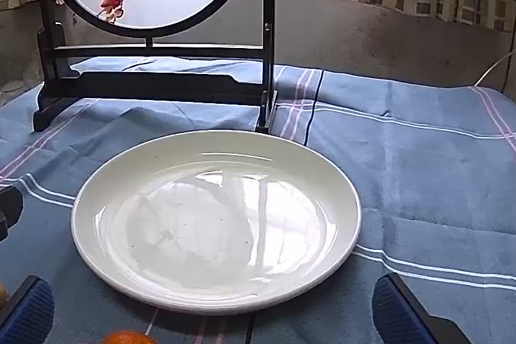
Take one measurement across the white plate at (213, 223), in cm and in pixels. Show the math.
True size: about 24.4 cm
Opposite edges: (71, 222), (359, 222)
Size in pixels = 359 - 71 = 288 px
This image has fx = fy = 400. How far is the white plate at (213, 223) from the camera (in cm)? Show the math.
Depth = focal length * true size / size in pixels = 400 * 24.4 / 288 = 33.9 cm
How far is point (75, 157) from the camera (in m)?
0.481
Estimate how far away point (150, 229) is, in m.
0.358
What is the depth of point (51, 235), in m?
0.357
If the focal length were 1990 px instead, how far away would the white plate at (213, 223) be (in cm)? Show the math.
Depth = focal length * true size / size in pixels = 1990 * 24.4 / 288 = 168.6 cm
